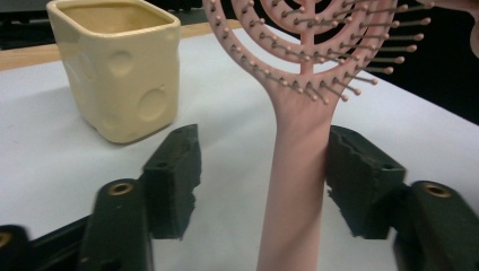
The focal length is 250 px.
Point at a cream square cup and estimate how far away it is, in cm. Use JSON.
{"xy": [116, 35], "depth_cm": 17.1}
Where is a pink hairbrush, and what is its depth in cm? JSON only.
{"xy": [359, 18], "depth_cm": 9.5}
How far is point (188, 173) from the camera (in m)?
0.082
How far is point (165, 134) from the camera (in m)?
0.262
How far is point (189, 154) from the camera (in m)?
0.083
